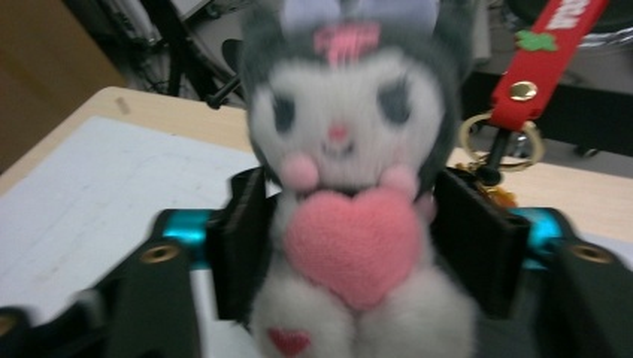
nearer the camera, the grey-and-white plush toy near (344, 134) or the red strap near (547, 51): The grey-and-white plush toy.
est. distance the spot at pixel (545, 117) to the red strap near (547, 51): 24 mm.
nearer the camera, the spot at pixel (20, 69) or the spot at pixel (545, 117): The spot at pixel (545, 117).
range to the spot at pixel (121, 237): 366 mm.
